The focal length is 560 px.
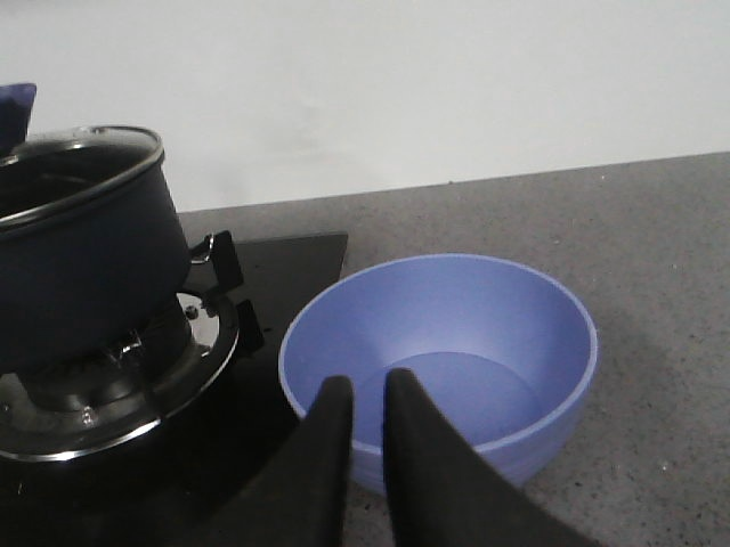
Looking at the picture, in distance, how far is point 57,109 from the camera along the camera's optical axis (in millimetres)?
580

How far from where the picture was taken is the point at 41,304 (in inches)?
10.95

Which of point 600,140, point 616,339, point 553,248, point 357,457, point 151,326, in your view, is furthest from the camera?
point 600,140

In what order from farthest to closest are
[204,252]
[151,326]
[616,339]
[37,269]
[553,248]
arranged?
[553,248] → [204,252] → [616,339] → [151,326] → [37,269]

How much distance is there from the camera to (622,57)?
0.548 metres

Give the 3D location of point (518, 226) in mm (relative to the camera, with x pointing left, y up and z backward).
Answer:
(-133, 32, -499)

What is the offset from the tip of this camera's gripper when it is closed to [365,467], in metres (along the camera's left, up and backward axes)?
(0.002, -0.051, -0.108)

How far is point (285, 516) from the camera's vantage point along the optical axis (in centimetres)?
6.6

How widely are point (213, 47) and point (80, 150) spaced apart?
0.245 meters

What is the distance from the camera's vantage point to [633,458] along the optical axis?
278mm

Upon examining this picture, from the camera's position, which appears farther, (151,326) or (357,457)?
(151,326)

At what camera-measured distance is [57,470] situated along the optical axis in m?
0.321

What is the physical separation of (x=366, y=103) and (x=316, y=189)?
111 millimetres

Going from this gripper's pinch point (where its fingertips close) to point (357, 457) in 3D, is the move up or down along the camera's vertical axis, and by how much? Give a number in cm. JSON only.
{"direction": "down", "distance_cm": 4.6}

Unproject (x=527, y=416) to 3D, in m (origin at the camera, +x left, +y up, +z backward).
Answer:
(-0.083, -0.082, -0.296)

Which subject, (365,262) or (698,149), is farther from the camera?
(698,149)

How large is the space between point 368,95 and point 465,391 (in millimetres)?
352

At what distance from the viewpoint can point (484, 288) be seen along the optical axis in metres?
0.328

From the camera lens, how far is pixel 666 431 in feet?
0.949

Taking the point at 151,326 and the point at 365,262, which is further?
the point at 365,262

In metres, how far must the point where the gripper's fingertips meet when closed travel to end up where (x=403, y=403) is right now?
0.022

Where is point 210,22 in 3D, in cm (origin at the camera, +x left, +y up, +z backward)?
(15.1, 22.8, -53.6)

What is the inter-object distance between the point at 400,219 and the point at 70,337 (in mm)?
322

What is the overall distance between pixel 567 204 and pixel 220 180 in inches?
14.30

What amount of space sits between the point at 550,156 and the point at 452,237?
18.0cm

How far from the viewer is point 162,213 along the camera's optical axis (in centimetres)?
31.5

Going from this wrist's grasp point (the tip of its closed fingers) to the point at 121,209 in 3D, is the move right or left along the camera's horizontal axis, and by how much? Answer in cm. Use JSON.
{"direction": "left", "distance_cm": 12.7}
